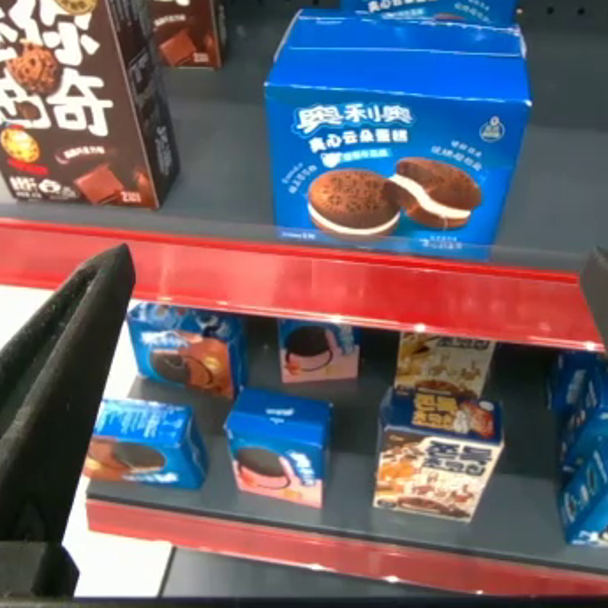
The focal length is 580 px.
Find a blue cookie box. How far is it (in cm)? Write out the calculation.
Pixel: (379, 96)
Edge pixels: (269, 122), (520, 144)
Span in the image = √((520 - 269)² + (144 - 122)²) = 252 px
Physical span ≈ 11.1 cm
Distance = focal length · physical span / span in the image = 580 · 11.1 / 252 = 25.5 cm
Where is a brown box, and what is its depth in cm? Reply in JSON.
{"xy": [43, 34], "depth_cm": 27.3}
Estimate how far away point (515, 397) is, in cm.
69.1
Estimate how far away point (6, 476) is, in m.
0.074
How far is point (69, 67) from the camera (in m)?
0.282
